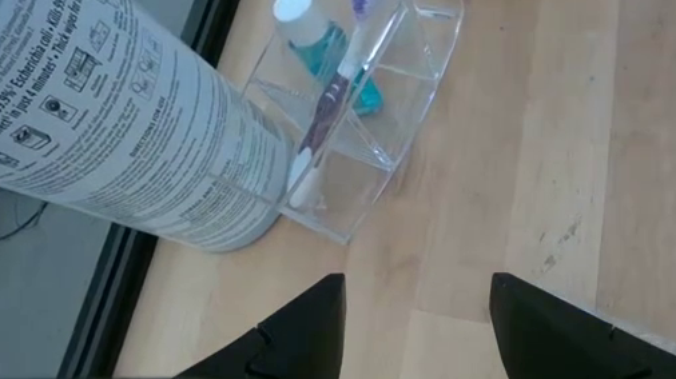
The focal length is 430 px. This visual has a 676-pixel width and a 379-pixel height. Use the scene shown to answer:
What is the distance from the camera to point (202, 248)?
294mm

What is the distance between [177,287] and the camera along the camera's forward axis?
0.32m

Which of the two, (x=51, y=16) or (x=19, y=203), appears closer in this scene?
(x=51, y=16)

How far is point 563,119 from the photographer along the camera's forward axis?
0.24 meters

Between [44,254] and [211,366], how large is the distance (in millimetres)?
2001

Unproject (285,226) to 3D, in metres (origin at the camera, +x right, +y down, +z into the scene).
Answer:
(-0.035, 0.025, 0.298)

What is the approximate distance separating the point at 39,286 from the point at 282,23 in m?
1.86

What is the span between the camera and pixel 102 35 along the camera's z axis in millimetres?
179

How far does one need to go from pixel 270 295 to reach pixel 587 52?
0.25 meters

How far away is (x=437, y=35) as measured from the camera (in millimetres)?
299

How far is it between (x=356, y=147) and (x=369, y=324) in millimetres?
117

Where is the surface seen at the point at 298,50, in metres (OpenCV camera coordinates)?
(-0.021, -0.076, 0.243)

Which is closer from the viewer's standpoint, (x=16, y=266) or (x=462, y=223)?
(x=462, y=223)

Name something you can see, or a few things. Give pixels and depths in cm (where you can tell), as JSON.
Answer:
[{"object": "teal white-capped tube", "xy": [309, 32], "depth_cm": 23.1}, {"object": "cup", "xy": [370, 99]}, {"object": "tall jar", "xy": [106, 115], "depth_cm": 18.4}, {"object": "purple-handled toothbrush", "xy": [335, 91], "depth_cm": 20.4}]

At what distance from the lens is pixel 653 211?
0.675ft

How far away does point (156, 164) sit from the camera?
0.21 metres

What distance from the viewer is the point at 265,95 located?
0.34 m

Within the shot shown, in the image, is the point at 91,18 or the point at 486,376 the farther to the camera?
the point at 486,376
